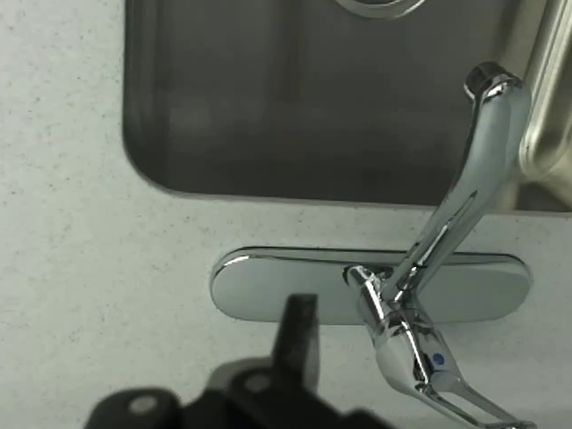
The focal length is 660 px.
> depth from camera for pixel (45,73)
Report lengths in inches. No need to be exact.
~16 in
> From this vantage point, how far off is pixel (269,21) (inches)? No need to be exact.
~21 in
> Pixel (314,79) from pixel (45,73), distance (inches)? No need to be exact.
~9 in
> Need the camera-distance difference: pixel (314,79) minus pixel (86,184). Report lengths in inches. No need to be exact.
~5 in
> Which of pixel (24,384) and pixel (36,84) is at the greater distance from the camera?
pixel (24,384)
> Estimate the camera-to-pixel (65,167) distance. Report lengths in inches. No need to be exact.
~17 in
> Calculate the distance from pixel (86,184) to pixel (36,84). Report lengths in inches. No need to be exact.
~3 in
